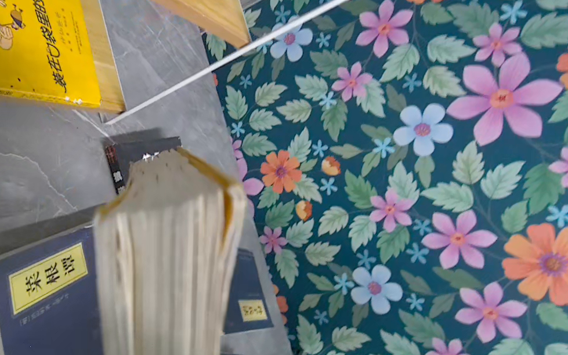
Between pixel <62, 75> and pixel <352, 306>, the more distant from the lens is pixel <352, 306>.
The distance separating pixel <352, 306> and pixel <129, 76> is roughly 62.3 cm.
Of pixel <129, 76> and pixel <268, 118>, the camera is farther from pixel <268, 118>.
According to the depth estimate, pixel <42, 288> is 29.3 cm from the camera.
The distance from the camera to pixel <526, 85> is 77.9 cm.
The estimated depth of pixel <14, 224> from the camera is 29.8 cm.
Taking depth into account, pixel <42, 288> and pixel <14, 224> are 6.0 cm apart.
